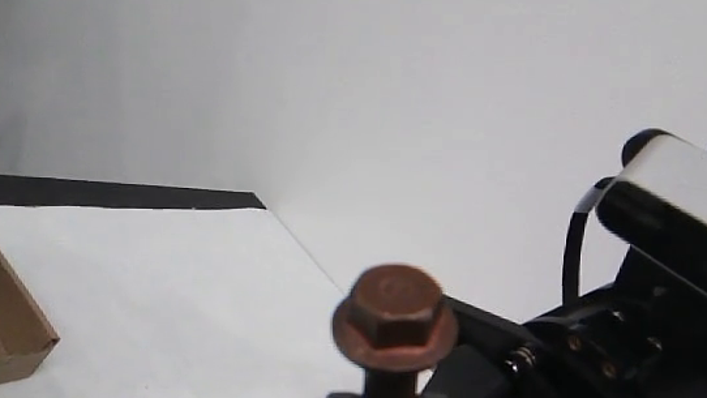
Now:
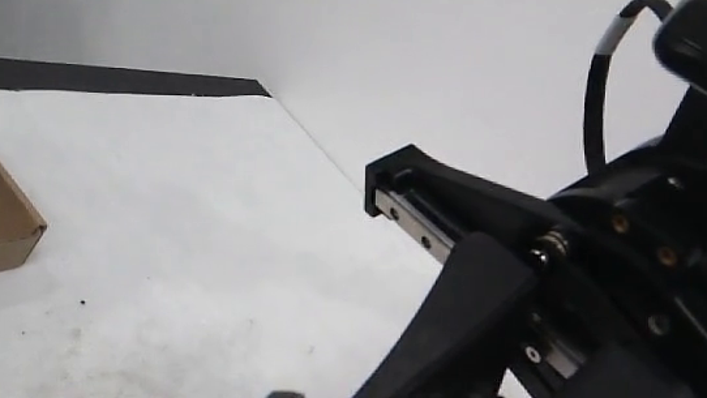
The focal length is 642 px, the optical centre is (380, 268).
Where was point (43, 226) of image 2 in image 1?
[55, 339]
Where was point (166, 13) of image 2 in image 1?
[172, 131]
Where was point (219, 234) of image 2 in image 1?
[215, 343]
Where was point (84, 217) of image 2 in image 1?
[90, 327]
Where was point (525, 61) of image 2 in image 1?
[503, 188]
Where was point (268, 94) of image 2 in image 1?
[263, 207]
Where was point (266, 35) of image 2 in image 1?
[265, 154]
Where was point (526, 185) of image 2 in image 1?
[506, 300]
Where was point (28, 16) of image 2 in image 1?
[38, 126]
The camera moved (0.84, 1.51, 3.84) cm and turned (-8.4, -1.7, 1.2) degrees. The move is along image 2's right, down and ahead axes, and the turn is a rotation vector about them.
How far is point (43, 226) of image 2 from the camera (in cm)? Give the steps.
In image 1: (55, 339)
Lens distortion: small
Without the rotation = (55, 339) rotated by (8.4, 1.7, -1.2) degrees = (81, 251)
Parallax in x = 81 − 43 = 38 px
Pixels from centre = 81 − 380 = -299 px
Depth = (focal length × move right − pixels from centre × move ahead) / parallax = (642 × 0.84 − (-299) × 3.84) / 38 = (539.28 − (-1148.16)) / 38 = 1687.44 / 38 = 44.4 cm
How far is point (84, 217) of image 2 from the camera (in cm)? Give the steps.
In image 1: (90, 327)
Lens distortion: small
Without the rotation = (90, 327) rotated by (8.4, 1.7, -1.2) degrees = (114, 238)
Parallax in x = 114 − 84 = 30 px
Pixels from centre = 114 − 380 = -266 px
Depth = (focal length × move right − pixels from centre × move ahead) / parallax = (642 × 0.84 − (-266) × 3.84) / 30 = (539.28 − (-1021.44)) / 30 = 1560.72 / 30 = 52.0 cm
